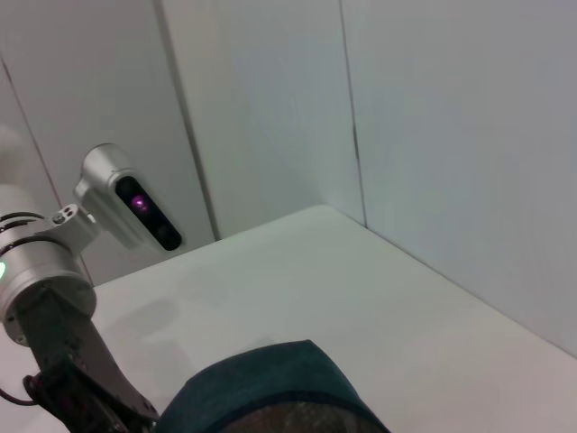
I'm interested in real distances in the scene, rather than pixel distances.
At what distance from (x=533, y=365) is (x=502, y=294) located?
8.4 cm

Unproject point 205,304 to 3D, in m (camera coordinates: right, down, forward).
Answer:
(-0.110, 0.106, 0.674)

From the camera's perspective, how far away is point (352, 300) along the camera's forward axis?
0.623 metres

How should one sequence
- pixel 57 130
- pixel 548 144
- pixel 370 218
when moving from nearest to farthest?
1. pixel 548 144
2. pixel 370 218
3. pixel 57 130

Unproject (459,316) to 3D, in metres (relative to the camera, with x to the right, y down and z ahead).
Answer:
(0.171, 0.102, 0.571)

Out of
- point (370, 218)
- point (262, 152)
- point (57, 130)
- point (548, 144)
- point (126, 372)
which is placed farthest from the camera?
point (57, 130)

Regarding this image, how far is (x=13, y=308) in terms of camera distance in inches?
14.54

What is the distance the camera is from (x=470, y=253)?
22.92 inches

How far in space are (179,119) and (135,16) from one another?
10.73 inches

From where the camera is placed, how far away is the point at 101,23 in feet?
4.275

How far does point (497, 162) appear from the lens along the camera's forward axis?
50.7 cm

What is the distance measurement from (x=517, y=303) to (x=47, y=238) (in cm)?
43.4

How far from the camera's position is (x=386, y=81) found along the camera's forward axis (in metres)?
0.606

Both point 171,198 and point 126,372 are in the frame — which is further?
point 171,198

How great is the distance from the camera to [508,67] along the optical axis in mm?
459

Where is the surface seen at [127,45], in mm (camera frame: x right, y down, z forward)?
(-407, -422, 1344)

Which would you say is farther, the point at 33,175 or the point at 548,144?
the point at 33,175

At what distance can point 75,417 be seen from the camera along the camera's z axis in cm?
28.4

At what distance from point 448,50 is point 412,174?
0.154 m

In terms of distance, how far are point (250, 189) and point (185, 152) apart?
41.6cm

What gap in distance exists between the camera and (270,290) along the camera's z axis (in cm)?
67.3

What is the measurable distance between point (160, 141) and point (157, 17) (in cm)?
31.3

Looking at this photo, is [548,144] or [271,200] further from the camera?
[271,200]
